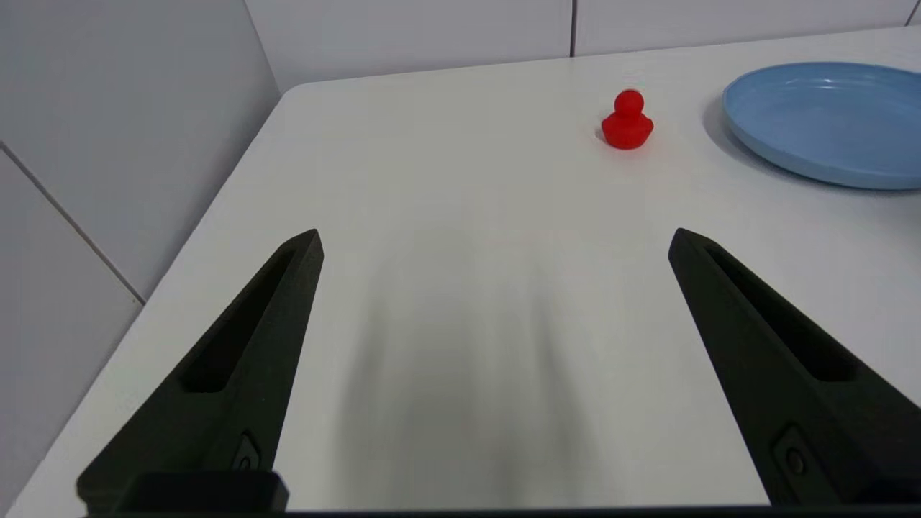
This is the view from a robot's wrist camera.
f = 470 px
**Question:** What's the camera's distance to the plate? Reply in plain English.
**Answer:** The plate sits about 41.6 cm away.

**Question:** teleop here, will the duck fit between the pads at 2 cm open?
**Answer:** no

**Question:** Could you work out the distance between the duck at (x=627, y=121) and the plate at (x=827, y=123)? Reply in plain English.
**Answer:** It comes to 18.3 cm.

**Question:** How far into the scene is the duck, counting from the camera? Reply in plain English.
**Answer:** Looks like 41.2 cm.

